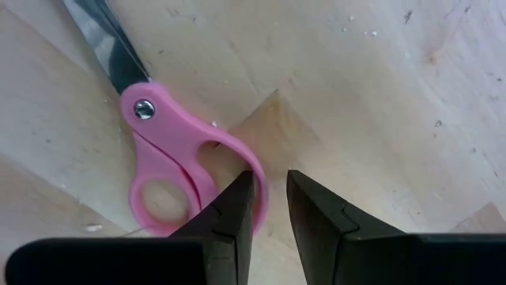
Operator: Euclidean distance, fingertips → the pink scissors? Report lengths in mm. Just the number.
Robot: 48
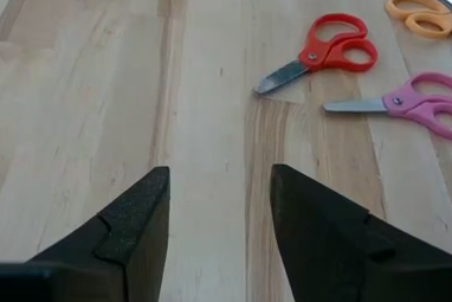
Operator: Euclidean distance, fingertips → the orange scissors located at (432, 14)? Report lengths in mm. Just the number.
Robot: 312
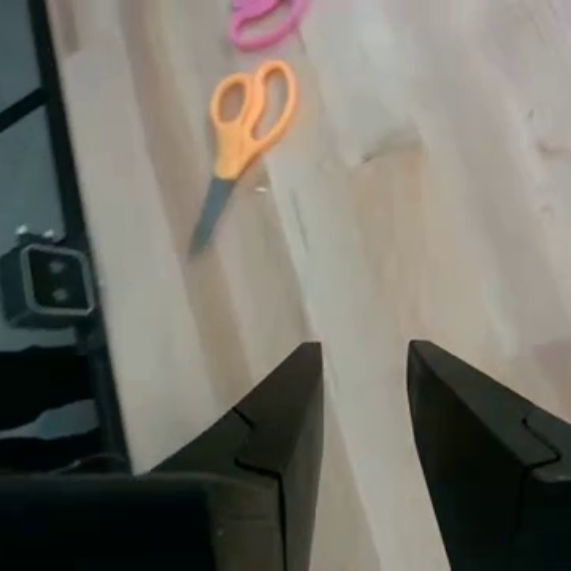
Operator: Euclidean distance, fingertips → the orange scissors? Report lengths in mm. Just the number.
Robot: 233
